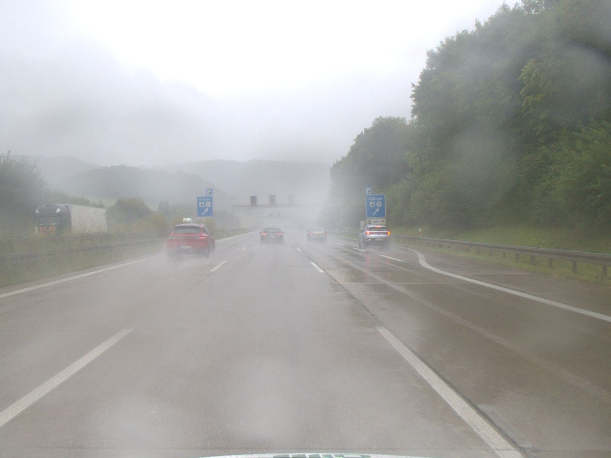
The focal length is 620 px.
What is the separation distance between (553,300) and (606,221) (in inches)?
692

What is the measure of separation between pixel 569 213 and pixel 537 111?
16072 millimetres

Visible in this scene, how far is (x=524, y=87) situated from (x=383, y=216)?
34.9 meters

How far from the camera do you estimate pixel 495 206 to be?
41320 mm

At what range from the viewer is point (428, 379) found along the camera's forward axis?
6.25 m

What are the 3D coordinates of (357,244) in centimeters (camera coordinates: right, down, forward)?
(656, 188, 7795)

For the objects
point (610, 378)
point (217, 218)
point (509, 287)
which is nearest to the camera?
point (610, 378)

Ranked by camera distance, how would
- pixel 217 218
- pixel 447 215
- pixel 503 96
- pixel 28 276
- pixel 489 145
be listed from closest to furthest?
1. pixel 28 276
2. pixel 447 215
3. pixel 503 96
4. pixel 489 145
5. pixel 217 218

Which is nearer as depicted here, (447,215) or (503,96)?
(447,215)

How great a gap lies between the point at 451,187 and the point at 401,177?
30152 mm

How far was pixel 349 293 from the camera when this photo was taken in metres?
77.6

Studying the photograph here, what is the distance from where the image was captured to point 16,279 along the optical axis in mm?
16013

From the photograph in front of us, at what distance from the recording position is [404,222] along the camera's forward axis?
77274 mm

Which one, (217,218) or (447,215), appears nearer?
(447,215)

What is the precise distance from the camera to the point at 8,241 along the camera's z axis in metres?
17.0

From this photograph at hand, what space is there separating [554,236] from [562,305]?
21.0 metres

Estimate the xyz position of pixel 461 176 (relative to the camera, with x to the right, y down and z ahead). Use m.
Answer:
(12.04, -3.84, 48.04)

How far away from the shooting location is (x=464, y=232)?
4783 centimetres

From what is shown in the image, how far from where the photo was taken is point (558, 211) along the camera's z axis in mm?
32635

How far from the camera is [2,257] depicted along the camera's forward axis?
16.1 metres

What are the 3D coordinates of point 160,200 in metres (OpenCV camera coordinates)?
(-17.90, -3.30, 75.95)

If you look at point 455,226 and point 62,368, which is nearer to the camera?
point 62,368

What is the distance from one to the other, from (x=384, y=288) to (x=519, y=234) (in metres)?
41.8
